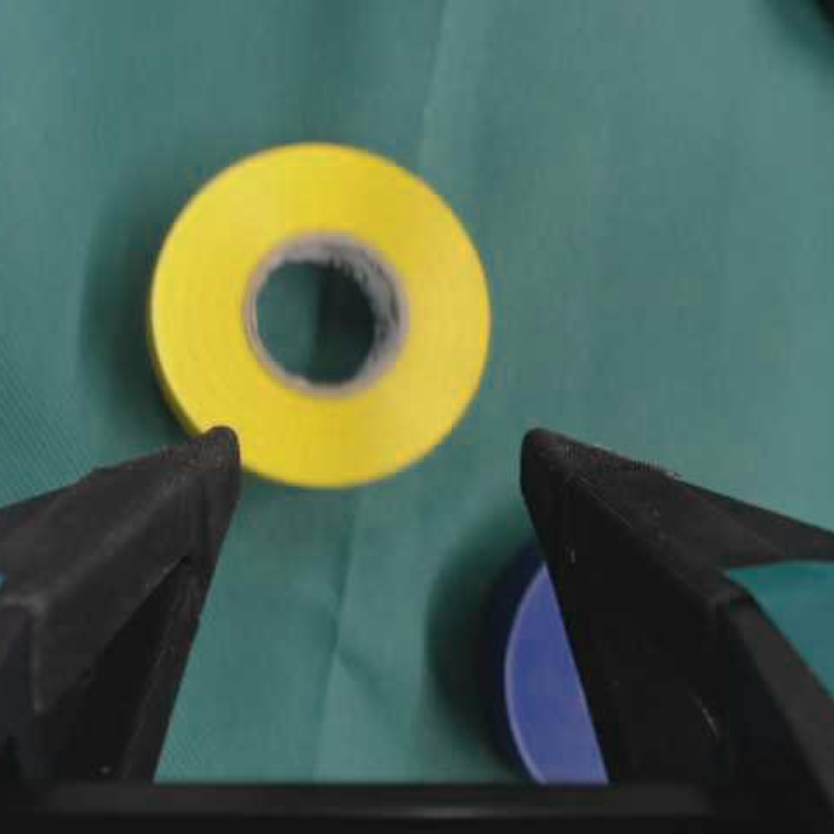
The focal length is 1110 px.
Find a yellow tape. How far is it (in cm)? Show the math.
Position in the image: (296, 200)
Edge pixels: (177, 219), (462, 409)
Size in pixels = sqrt((462 - 177)**2 + (409 - 219)**2) = 343 px
Actual size ~ 7.3 cm
Distance from the camera = focal length * actual size / size in pixels = 1110 * 7.3 / 343 = 23.6 cm
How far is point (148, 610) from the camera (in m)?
0.139
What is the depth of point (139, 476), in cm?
13.5
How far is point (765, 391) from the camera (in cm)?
28.4
